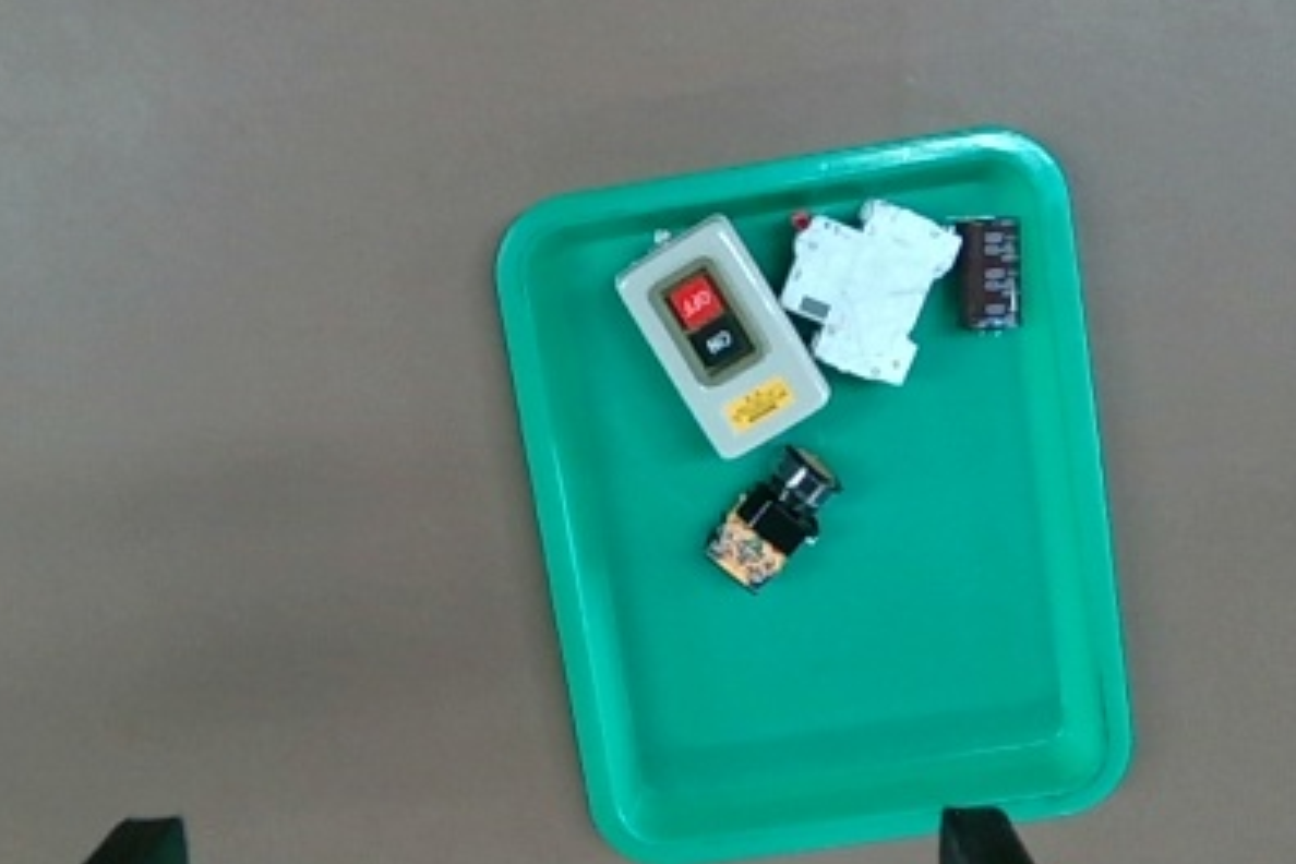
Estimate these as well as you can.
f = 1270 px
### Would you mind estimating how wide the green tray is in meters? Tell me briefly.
It's about 0.265 m across.

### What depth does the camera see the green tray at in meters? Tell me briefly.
Depth: 0.629 m.

